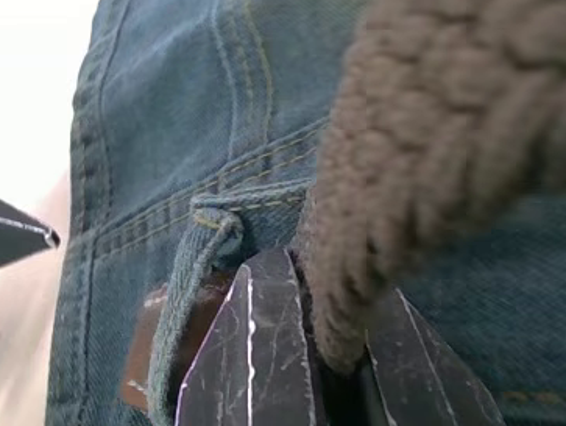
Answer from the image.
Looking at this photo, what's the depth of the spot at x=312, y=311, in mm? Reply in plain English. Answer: Depth: 75 millimetres.
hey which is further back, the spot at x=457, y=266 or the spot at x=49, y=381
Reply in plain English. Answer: The spot at x=49, y=381, by depth.
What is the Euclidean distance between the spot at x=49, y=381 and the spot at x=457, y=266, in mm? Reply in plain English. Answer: ~125 millimetres
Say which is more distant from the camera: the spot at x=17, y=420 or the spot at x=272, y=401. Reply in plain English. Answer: The spot at x=17, y=420 sits farther back.
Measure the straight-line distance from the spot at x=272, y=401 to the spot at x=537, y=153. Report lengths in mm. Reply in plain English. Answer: Somewhere around 34 millimetres.
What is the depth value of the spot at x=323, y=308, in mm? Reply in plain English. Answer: 70 millimetres.
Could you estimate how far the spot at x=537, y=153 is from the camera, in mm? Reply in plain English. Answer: Roughly 51 millimetres from the viewpoint.
